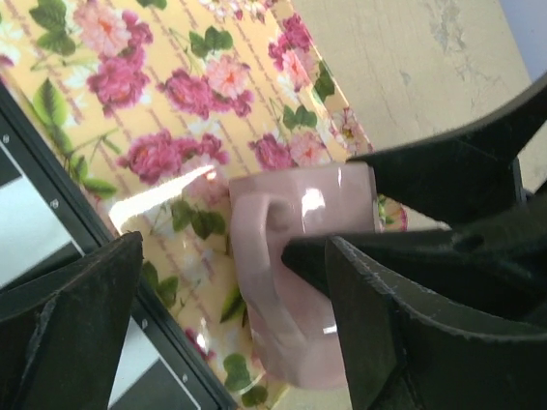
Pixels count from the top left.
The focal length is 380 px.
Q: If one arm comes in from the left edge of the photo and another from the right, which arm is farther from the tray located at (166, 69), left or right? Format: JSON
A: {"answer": "right"}
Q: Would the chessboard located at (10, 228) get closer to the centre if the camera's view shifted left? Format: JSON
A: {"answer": "yes"}
